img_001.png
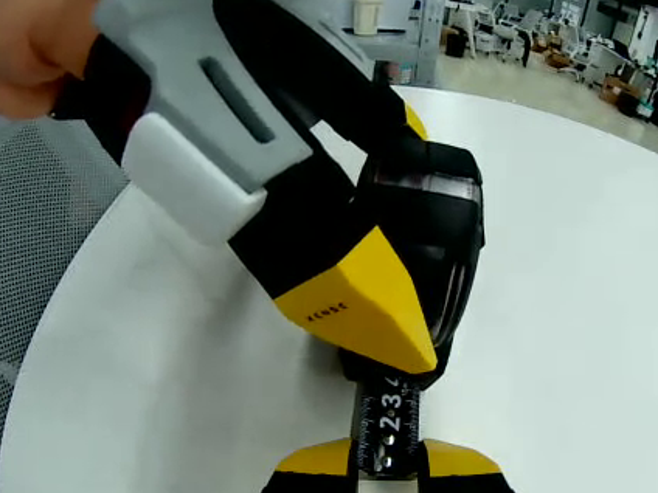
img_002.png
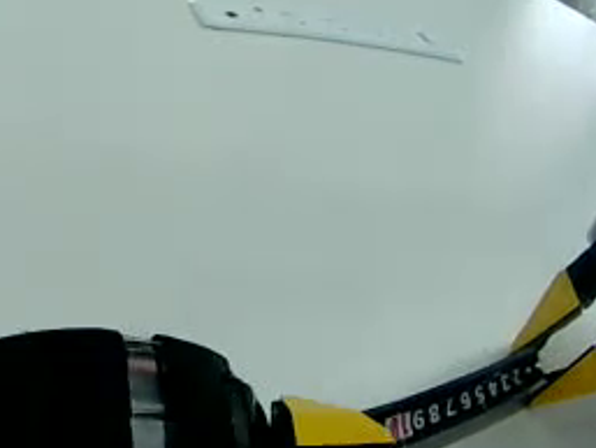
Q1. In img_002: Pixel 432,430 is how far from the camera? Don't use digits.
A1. Nineteen centimetres.

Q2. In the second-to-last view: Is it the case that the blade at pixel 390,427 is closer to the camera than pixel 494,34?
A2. Yes.

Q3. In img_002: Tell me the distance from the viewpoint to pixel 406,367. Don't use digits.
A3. Twenty-two centimetres.

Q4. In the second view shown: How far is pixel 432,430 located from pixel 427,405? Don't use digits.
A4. One centimetre.

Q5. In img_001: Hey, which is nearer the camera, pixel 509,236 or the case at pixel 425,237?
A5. The case at pixel 425,237.

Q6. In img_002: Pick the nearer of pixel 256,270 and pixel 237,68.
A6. Pixel 256,270.

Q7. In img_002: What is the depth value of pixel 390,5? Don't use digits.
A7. Fifty-five centimetres.

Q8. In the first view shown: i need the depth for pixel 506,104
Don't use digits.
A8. Thirty-six centimetres.

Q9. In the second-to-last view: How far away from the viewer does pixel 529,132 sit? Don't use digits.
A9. Thirty centimetres.

